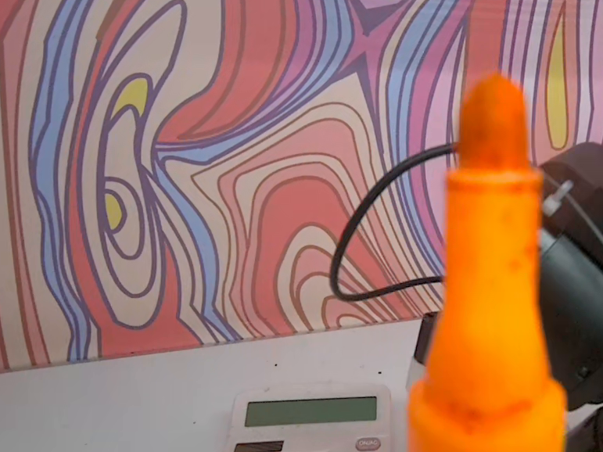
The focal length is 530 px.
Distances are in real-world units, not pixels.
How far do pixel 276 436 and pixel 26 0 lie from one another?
405 millimetres

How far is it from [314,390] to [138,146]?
297mm

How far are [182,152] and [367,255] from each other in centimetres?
20.8

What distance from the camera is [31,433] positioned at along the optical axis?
0.50 metres

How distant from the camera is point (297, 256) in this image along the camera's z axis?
619 millimetres

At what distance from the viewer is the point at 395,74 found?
1.883 feet

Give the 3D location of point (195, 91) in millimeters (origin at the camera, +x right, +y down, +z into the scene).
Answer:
(-89, -117, 579)

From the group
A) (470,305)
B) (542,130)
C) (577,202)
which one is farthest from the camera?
(542,130)

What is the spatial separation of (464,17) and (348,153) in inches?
7.22

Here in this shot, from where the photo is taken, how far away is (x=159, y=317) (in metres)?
0.63

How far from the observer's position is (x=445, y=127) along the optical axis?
1.924 feet

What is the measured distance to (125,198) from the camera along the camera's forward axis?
1.971 feet

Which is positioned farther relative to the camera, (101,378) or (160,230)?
(160,230)

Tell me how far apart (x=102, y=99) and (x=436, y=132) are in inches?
12.51

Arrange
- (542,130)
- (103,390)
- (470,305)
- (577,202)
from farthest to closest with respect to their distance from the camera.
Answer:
1. (542,130)
2. (103,390)
3. (577,202)
4. (470,305)

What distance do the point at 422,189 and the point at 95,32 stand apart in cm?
32.9

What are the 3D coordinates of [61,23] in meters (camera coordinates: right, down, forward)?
(-0.189, -0.158, 0.564)

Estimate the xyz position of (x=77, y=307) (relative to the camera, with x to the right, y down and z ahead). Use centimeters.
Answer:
(-21.1, 8.2, 62.6)

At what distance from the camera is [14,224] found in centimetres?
60.4

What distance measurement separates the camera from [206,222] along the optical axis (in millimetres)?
608

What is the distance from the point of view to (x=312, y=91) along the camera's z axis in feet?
1.90
